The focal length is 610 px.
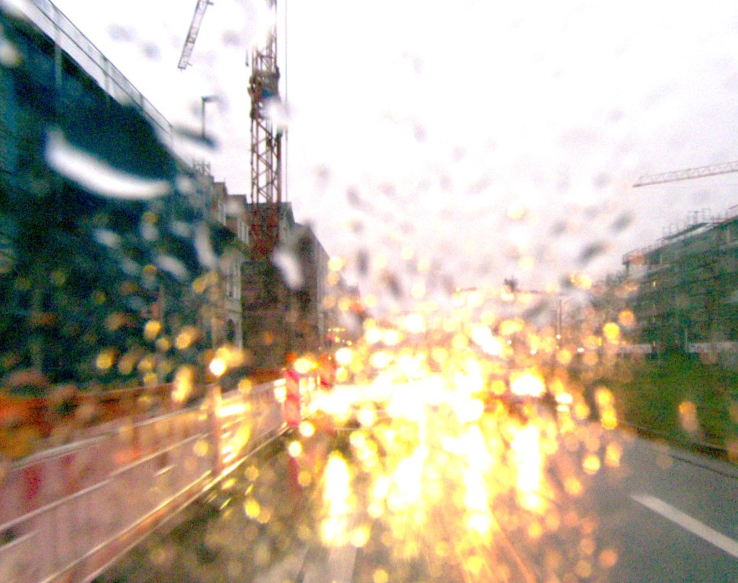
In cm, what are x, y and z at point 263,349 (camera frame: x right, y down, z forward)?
(-400, 234, 2363)

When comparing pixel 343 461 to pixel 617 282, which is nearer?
pixel 343 461

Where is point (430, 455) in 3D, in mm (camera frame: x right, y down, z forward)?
(1031, 2706, 9796)

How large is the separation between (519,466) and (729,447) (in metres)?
3.34

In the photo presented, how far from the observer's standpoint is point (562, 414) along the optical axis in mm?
14608

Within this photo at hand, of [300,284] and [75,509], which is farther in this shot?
[300,284]

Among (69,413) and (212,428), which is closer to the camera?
(69,413)

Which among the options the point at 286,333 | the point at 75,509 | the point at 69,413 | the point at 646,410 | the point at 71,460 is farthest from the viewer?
the point at 286,333

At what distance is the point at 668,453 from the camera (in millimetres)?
9007

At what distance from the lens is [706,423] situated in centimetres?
1176

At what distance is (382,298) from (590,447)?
4.42 m

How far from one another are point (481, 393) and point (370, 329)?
17.3 ft

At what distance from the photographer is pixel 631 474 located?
305 inches

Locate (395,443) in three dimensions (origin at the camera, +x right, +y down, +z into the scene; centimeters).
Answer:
(51, 275, 1078)

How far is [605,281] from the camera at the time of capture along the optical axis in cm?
3012

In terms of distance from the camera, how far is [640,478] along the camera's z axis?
755 cm

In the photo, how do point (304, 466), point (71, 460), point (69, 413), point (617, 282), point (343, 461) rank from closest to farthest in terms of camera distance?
point (71, 460)
point (69, 413)
point (343, 461)
point (304, 466)
point (617, 282)

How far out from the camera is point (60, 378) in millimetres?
17702

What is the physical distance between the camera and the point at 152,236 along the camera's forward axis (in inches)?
823

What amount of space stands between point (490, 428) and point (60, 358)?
12.3 metres

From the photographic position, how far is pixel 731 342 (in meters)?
76.6

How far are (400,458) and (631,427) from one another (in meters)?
4.44

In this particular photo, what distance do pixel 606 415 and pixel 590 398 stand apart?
5720mm
